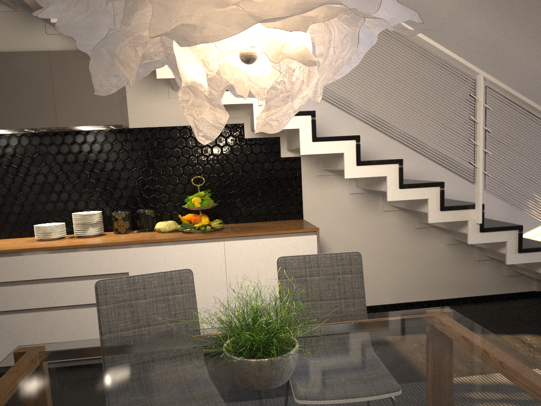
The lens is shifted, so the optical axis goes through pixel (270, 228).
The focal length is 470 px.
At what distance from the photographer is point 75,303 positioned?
3288 millimetres

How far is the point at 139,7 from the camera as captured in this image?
3.78 feet

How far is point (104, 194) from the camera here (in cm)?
379

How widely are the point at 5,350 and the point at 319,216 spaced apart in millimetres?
2593

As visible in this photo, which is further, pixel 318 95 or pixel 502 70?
pixel 502 70

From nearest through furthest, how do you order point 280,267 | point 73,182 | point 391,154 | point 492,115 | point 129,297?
point 129,297 < point 280,267 < point 492,115 < point 73,182 < point 391,154

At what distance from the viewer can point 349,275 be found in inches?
91.7

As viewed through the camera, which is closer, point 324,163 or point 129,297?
point 129,297

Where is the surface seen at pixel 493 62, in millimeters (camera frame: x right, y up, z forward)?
(1935, 1442, 4065)

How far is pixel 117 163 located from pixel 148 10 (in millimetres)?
2689

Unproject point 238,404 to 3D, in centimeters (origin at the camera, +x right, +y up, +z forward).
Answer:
(-9, -49, 131)

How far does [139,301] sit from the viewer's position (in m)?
2.07

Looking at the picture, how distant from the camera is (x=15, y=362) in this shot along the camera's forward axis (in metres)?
1.69

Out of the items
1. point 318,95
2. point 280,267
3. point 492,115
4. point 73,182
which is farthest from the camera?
point 73,182

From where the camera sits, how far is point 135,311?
2057 millimetres

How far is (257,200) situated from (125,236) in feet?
3.65

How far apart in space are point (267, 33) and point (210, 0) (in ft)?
0.70

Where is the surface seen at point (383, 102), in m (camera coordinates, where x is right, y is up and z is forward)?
(0.73, 0.82, 3.03)

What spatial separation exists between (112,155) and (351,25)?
298 cm

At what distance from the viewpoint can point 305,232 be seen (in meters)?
3.45

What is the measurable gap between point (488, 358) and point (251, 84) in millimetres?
1168

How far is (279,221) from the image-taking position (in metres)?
3.97
